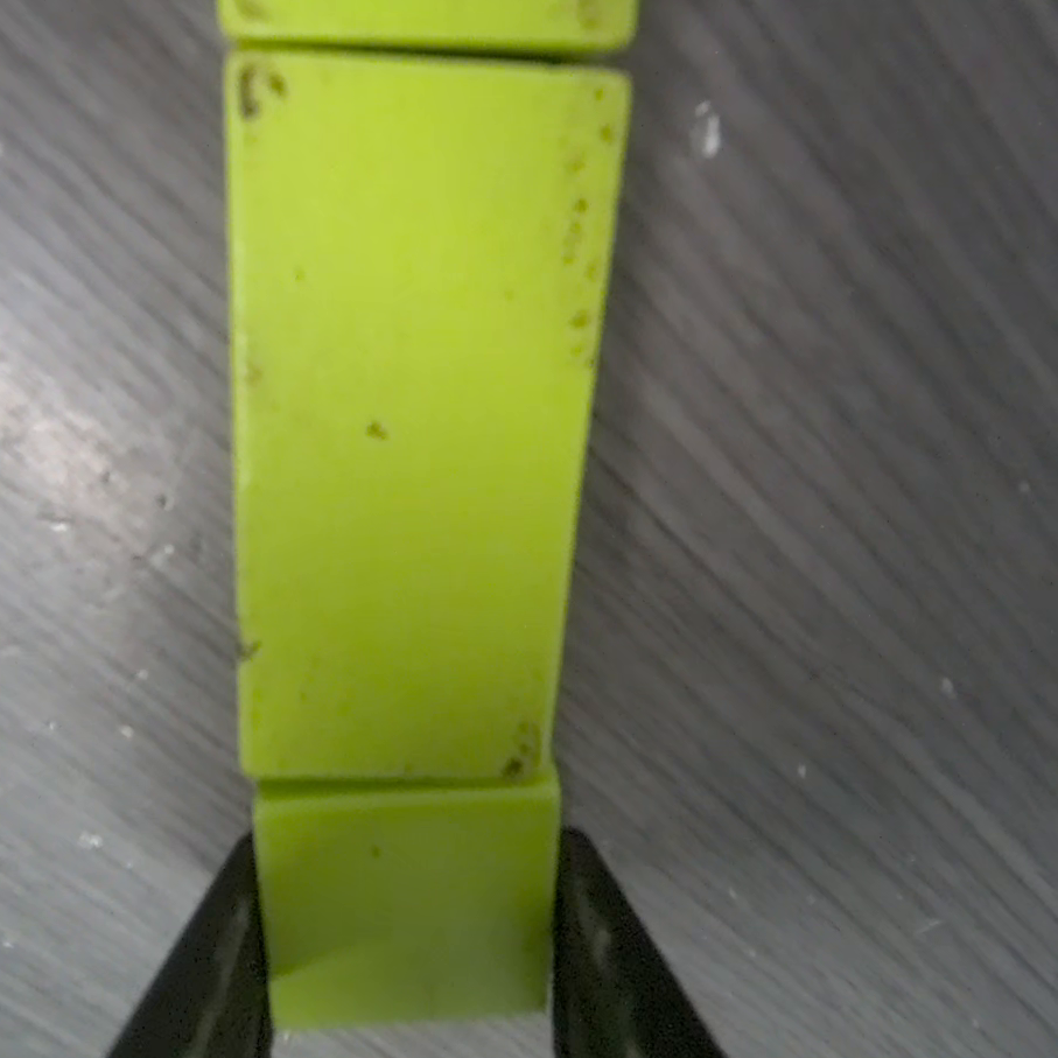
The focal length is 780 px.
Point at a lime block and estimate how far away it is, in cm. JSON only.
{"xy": [403, 936], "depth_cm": 7.9}
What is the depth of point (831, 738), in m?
0.090
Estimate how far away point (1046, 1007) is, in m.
0.106
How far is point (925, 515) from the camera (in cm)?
8.3
